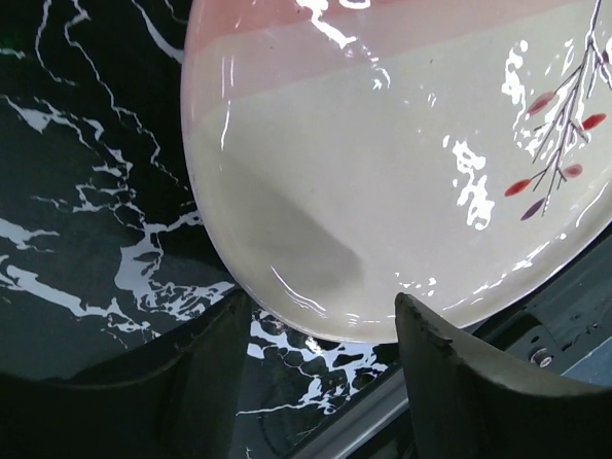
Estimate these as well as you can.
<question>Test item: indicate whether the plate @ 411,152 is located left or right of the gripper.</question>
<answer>The plate @ 411,152 is positioned to the gripper's right.</answer>
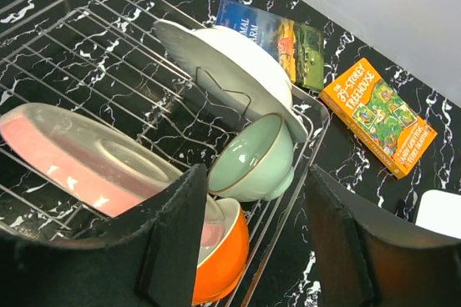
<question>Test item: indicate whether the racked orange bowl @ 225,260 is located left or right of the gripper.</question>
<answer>The racked orange bowl @ 225,260 is positioned to the gripper's left.</answer>
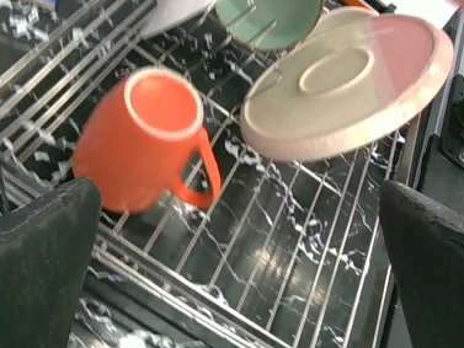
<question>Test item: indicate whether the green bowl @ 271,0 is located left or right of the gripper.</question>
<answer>The green bowl is positioned to the gripper's right.</answer>
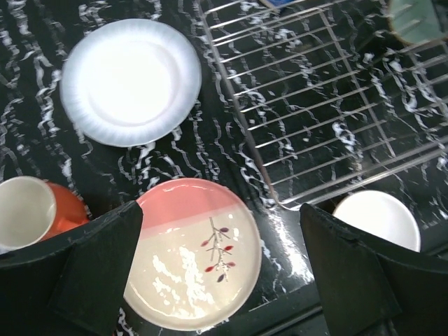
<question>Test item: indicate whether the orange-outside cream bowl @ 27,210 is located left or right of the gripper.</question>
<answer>The orange-outside cream bowl is positioned to the gripper's left.</answer>
